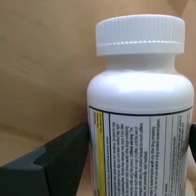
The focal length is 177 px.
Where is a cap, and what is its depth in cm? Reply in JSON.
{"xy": [141, 33], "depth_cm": 7.9}
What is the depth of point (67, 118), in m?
0.109
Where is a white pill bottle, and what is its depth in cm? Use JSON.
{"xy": [137, 109], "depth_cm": 8.0}
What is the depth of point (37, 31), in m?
0.095
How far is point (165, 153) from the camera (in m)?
0.087
